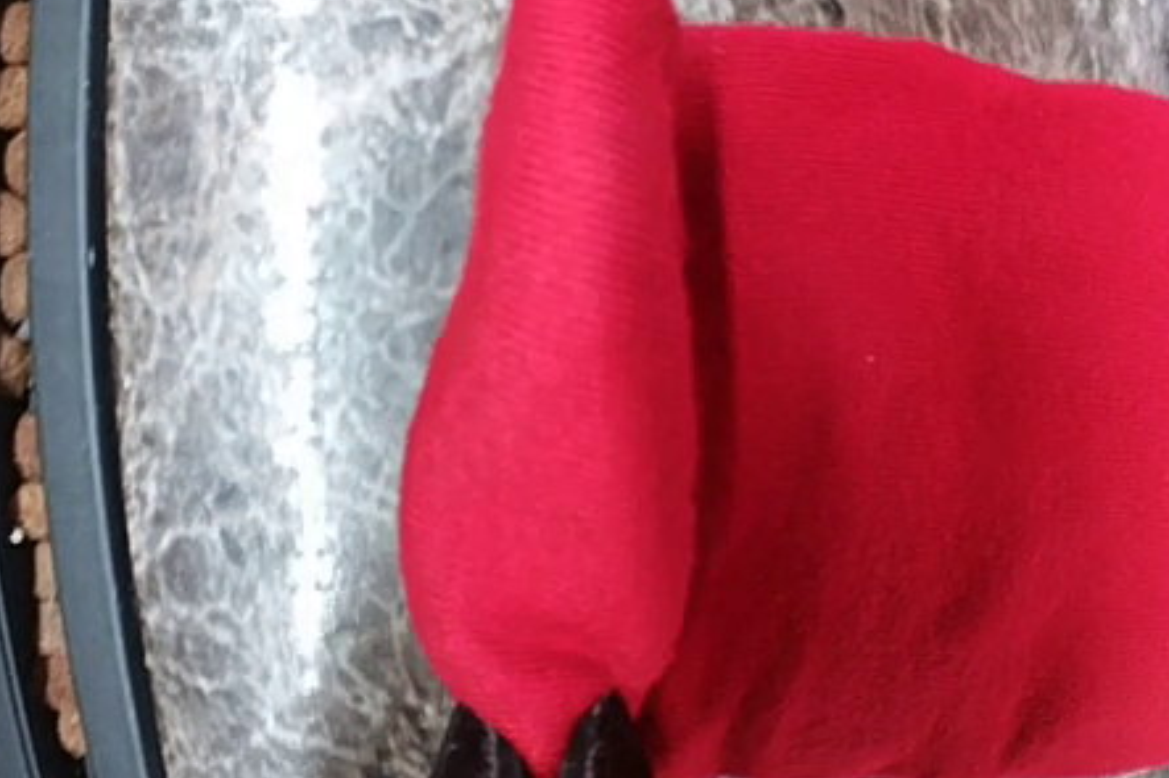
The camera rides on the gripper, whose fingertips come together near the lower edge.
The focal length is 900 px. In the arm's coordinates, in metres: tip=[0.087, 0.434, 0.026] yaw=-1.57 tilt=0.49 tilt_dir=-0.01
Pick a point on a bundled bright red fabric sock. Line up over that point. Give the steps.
Bundled bright red fabric sock: at (911, 410)
Where the gripper would land: (542, 681)
Error right in the image ~ 0.037 m
Error up in the image ~ 0.030 m
Image right, in the arm's axes = (cos(yaw), sin(yaw)) = (cos(-1.57), sin(-1.57)) = (0.001, -1.000)
Image up, in the arm's axes = (-sin(yaw), cos(yaw)) = (1.000, 0.001)
Move = error right * image right + error up * image up = 0.037 * (0.001, -1.000) + 0.030 * (1.000, 0.001) = (0.030, -0.037) m
Target = tip + move = (0.087, 0.434) + (0.030, -0.037) = (0.117, 0.397) m
Length of the move = sqrt(0.030**2 + (-0.037)**2) = 0.048 m
Lined up already (within 0.02 m)? 0.048 >= 0.02, so no
